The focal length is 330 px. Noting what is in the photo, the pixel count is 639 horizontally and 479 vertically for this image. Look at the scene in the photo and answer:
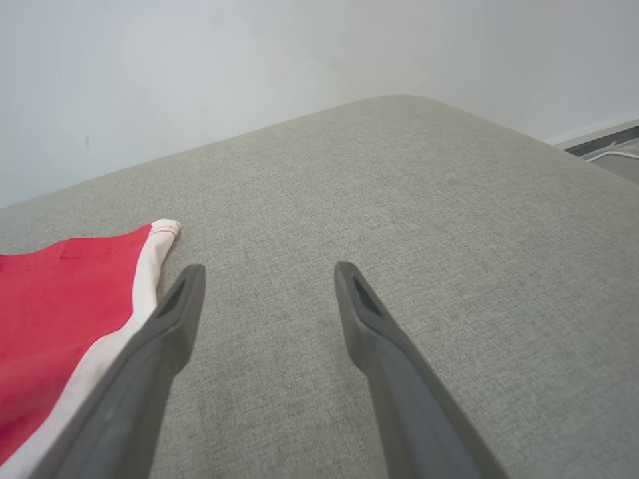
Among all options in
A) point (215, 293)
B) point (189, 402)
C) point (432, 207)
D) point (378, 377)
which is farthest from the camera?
point (432, 207)

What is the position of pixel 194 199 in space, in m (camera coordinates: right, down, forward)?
(-0.098, -0.031, 0.245)

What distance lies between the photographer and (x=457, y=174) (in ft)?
0.806

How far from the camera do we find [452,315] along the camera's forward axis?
6.29 inches

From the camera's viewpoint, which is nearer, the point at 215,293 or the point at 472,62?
the point at 215,293

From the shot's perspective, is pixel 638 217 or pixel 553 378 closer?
pixel 553 378

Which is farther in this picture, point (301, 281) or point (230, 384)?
point (301, 281)

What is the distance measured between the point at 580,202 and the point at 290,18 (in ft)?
1.396

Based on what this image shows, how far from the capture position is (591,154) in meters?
0.853

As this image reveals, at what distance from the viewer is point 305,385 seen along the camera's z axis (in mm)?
138

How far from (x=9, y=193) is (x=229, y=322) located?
0.512m

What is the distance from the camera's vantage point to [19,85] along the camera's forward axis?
36.9cm

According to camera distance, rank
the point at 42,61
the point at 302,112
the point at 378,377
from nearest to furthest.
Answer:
1. the point at 378,377
2. the point at 42,61
3. the point at 302,112

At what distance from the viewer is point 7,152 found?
40.2 cm

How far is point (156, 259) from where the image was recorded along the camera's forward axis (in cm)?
18.6

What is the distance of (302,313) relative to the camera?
0.161 meters

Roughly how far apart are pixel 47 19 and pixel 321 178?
411 mm

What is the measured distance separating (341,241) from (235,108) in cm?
38.7

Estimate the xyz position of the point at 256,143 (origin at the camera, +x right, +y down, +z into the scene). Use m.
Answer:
(-0.065, -0.099, 0.331)

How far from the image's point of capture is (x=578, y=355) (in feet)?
0.473

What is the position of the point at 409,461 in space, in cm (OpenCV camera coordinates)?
(1.7, 4.1, 6.2)

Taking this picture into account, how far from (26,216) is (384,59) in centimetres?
53.3
